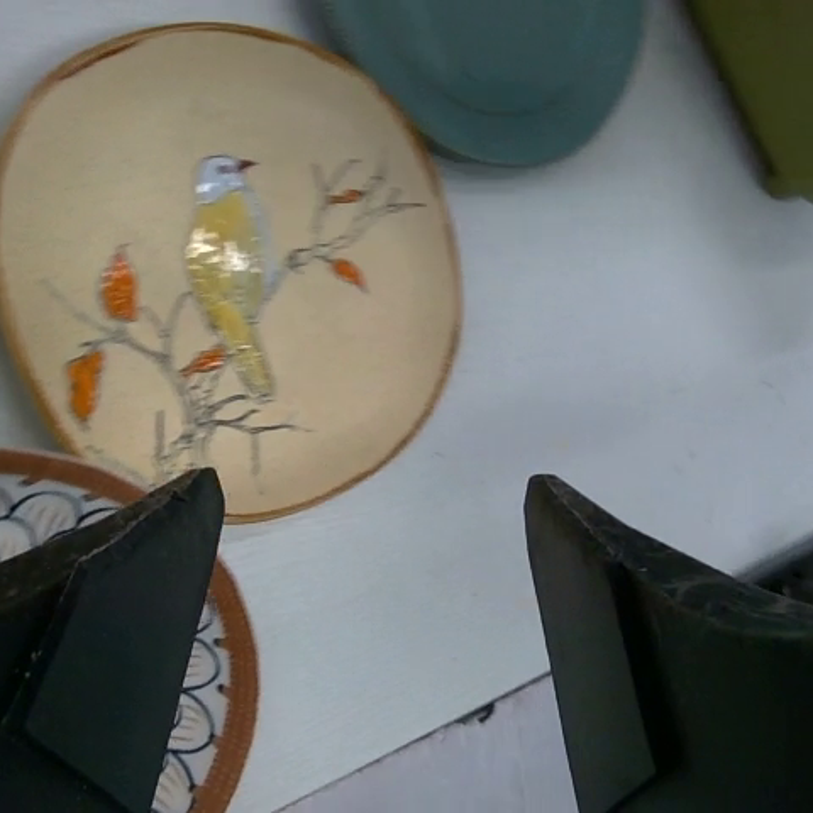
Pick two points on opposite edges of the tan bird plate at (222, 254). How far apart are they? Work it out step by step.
True size ≈ 19.3 cm
Edge pixels: (2, 324), (446, 214)
Size in the image = sqrt((446 - 2)^2 + (324 - 214)^2) = 457 px
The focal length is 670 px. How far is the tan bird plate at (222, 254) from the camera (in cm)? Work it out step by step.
Depth = focal length * true size / size in the image = 670 * 19.3 / 457 = 28.3 cm
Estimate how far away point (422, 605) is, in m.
0.358
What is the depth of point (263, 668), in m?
0.313
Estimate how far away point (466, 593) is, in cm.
37.3
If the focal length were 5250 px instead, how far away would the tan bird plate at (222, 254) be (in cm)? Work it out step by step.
Depth = focal length * true size / size in the image = 5250 * 19.3 / 457 = 221.7 cm
